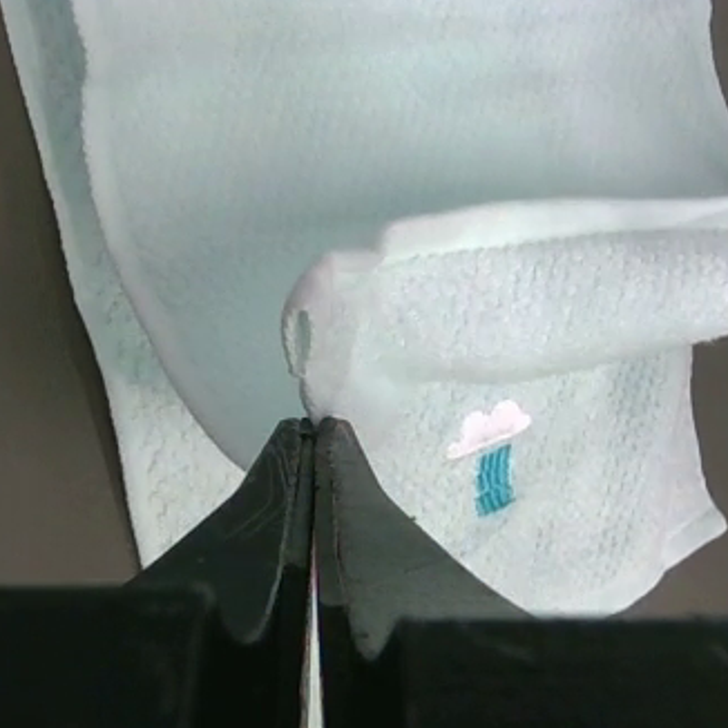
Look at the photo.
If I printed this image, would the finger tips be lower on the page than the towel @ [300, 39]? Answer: yes
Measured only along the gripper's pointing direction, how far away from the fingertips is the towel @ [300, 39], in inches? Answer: 5.0 inches
